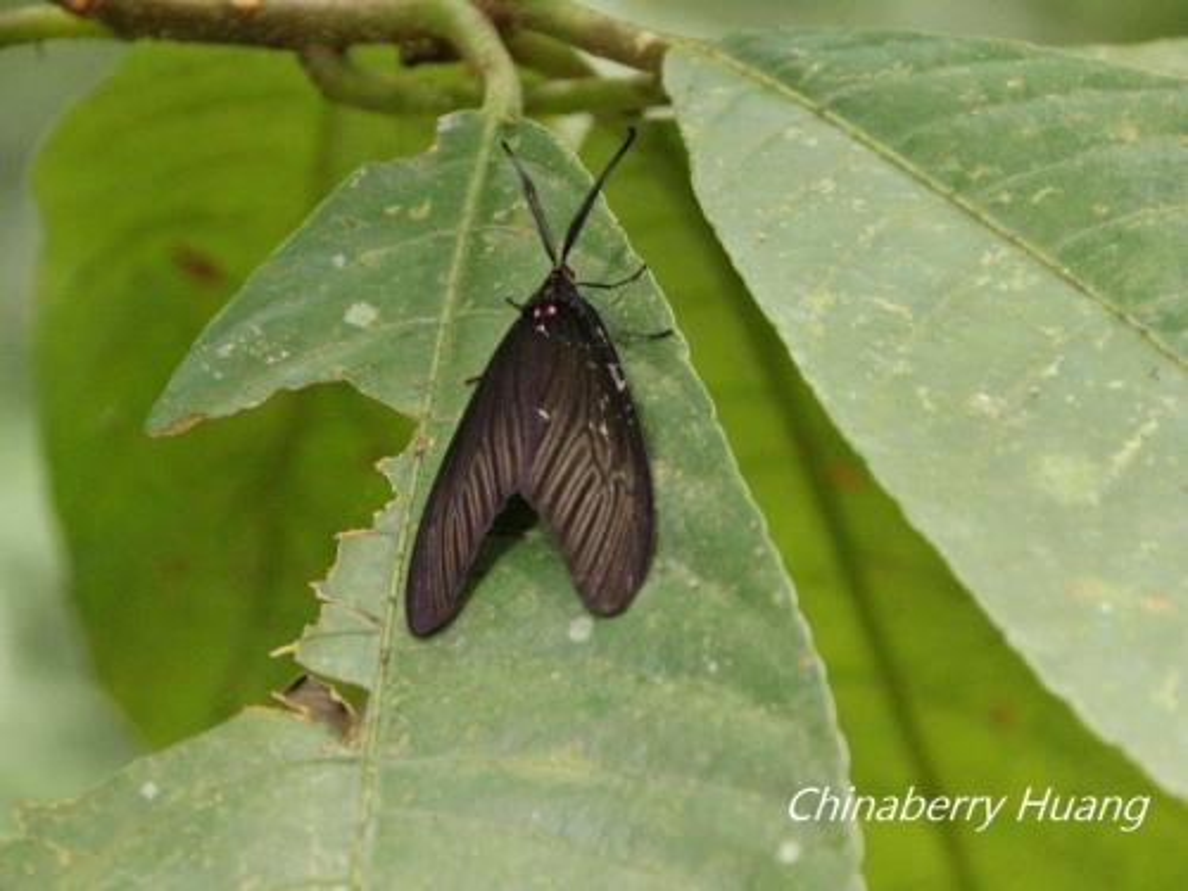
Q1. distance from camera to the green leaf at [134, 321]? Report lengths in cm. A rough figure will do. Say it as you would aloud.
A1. thirty centimetres

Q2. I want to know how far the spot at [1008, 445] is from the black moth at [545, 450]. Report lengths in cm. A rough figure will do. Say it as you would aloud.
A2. four centimetres

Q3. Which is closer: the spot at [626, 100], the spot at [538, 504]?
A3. the spot at [538, 504]

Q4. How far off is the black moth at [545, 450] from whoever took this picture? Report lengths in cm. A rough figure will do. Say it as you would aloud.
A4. twenty-two centimetres

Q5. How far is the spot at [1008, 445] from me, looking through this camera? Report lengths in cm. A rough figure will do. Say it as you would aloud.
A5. twenty centimetres

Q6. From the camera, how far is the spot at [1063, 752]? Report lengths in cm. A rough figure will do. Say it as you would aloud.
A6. twenty-seven centimetres

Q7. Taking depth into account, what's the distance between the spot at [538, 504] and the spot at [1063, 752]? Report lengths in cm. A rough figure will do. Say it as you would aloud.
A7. eight centimetres

